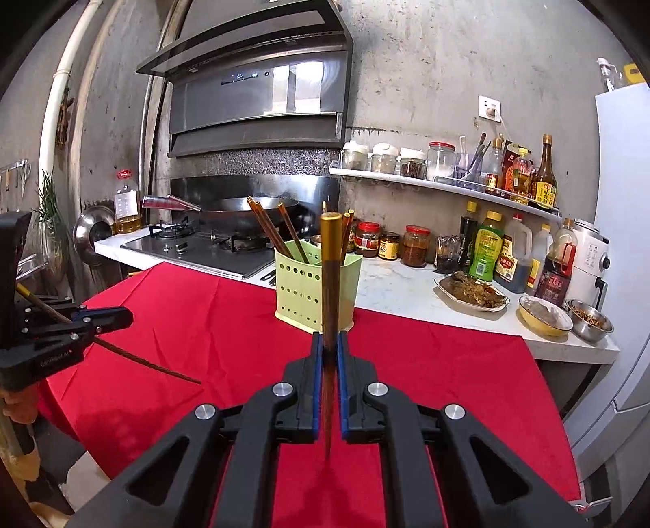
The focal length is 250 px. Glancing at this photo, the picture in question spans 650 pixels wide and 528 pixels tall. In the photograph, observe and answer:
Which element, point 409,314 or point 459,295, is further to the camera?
point 459,295

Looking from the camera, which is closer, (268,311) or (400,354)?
(400,354)

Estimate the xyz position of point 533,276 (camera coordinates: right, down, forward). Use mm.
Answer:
(702, -2, 642)

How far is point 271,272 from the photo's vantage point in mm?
671

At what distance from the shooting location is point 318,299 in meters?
0.402

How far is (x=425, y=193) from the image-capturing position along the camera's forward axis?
789mm

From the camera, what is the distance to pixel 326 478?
0.636 feet

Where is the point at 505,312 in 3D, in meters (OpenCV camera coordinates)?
(0.481, 0.094, 0.549)

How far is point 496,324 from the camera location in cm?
49.2

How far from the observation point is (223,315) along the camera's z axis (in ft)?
1.485

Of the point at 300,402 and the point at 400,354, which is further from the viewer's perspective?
the point at 400,354

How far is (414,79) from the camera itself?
0.641m

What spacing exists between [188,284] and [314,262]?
333mm

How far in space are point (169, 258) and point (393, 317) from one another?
0.687m

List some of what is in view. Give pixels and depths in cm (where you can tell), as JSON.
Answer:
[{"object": "brown chopstick", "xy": [154, 365]}, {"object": "pale green perforated utensil holder", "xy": [297, 284], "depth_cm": 41.6}]

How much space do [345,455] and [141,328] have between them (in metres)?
0.412

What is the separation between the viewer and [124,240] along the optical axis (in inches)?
35.27

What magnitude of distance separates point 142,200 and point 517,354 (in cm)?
169.0
